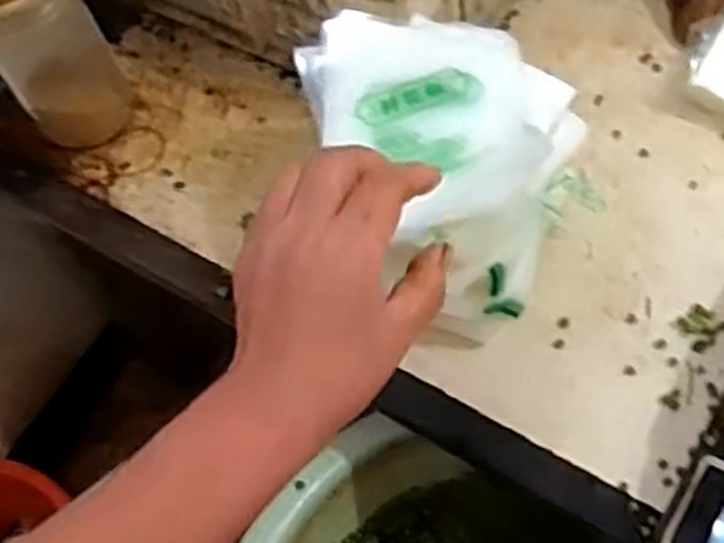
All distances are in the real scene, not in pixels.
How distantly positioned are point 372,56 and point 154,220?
20.5 cm

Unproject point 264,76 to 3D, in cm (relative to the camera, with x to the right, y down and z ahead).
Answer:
(-7.0, -14.5, 69.6)

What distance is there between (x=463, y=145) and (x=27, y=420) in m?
0.712

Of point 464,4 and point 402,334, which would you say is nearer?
point 402,334

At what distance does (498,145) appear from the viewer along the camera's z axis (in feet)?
1.602

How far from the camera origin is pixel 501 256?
0.497 m

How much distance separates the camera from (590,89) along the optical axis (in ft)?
2.083

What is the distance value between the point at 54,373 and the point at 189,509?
71.8cm

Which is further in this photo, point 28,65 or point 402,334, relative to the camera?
point 28,65

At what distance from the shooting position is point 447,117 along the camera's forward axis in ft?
1.657

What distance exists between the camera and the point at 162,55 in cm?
72.2

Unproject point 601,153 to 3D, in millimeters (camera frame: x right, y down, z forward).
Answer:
(165, -82, 608)

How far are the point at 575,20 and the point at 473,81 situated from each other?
0.687ft

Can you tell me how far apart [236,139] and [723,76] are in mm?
344

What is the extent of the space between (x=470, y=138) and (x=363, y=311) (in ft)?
0.509

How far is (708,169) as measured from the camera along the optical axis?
58.9cm

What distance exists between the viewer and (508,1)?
2.228 ft

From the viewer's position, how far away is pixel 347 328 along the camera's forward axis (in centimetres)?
38.0

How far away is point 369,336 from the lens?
385 mm

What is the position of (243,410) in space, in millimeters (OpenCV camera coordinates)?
(-47, 58, 377)
